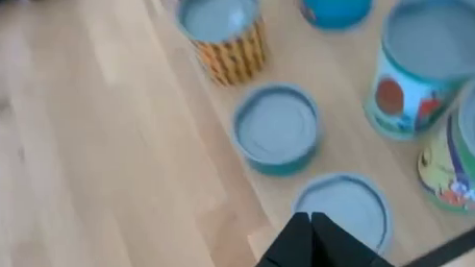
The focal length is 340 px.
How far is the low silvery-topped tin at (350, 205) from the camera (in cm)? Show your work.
Real size ≈ 5.9 cm
Edge pixels: (307, 184), (390, 224)
Apparent size = √((390 - 307)² + (224 - 184)²) = 92 px
Distance from the camera = focal length · real size / apparent size = 340 · 5.9 / 92 = 21.8 cm
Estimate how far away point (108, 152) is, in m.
0.456
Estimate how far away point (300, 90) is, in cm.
24.8
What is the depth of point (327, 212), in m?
0.222
